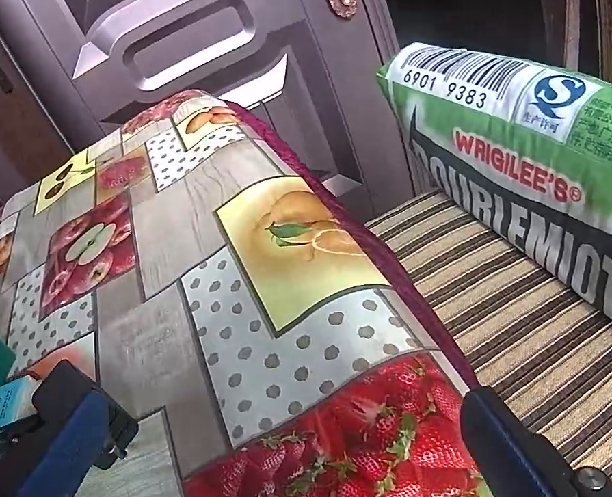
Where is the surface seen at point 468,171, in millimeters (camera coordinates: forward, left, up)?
(477, -196, 94)

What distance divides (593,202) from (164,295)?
38.1 cm

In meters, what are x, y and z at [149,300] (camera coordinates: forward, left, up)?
(0.324, 0.127, -0.042)

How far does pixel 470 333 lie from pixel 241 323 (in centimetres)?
25.3

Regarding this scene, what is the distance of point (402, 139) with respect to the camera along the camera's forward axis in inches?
44.92

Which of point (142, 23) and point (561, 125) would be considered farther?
point (142, 23)

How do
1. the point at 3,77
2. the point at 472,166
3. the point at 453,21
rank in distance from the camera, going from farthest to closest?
the point at 453,21 → the point at 3,77 → the point at 472,166

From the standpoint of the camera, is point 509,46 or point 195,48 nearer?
point 195,48

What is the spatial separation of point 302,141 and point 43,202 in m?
0.664

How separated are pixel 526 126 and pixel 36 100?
806 millimetres

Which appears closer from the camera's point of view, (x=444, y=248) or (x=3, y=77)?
(x=444, y=248)

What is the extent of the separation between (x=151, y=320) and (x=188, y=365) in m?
0.065

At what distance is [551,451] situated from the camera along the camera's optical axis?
71 mm

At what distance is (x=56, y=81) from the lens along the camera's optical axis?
2.444 feet

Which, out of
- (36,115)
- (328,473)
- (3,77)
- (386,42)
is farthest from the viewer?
(386,42)

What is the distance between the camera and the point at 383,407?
19.1cm

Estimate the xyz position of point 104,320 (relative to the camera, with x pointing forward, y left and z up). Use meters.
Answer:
(0.323, 0.170, -0.060)

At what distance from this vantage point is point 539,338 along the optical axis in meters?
0.367

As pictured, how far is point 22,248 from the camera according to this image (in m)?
0.486

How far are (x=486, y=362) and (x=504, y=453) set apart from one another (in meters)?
0.330

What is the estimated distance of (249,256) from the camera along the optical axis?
0.309m

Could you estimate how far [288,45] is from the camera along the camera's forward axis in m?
0.898

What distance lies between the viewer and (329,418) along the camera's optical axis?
0.654 feet
